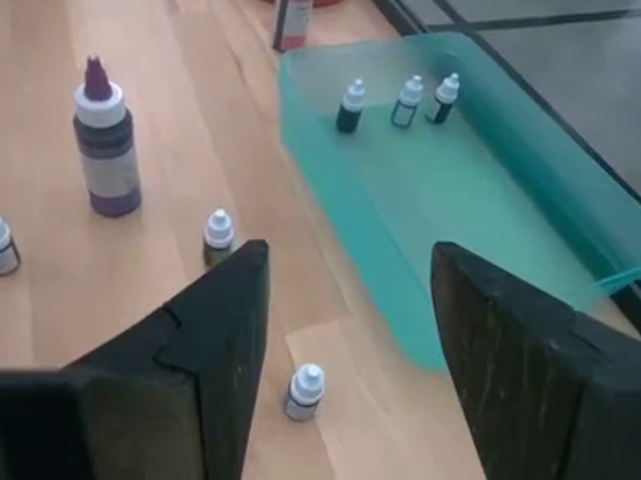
1. Seen from the camera, does the teal tray at (487, 181) have to move closer or farther to get over to the small whitish bottle at (306, 388)?
closer
2. Robot gripper fingers open to 20 mm: is the purple-capped bottle at (103, 127) too wide to fit between them?
Yes.
3. With respect to the teal tray at (487, 181), does the small whitish bottle at (306, 388) appear down or up in the frame?
down
4. Measured against the small whitish bottle at (306, 388), does the purple-capped bottle at (103, 127) sit left or right in the frame?
left
5. The purple-capped bottle at (103, 127) is where the teal tray at (487, 181) has to end up. Which way does it move, left or right?
left
